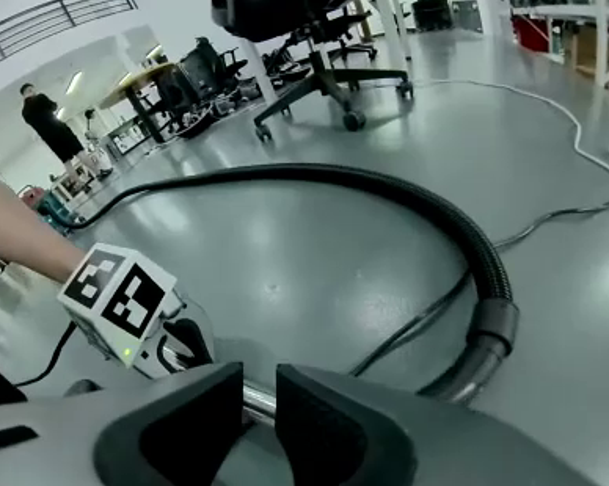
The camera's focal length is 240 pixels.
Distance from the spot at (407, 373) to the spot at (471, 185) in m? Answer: The distance is about 0.370 m.
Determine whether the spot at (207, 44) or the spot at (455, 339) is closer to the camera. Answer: the spot at (455, 339)
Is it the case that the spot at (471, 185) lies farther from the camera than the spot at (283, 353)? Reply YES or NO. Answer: YES
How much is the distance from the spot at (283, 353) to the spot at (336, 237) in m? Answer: ~0.216 m
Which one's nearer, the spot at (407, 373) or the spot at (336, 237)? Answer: That would be the spot at (407, 373).
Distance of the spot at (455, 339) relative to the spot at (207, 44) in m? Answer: It's about 4.992 m.
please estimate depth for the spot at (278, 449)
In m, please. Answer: Maybe 0.208 m.
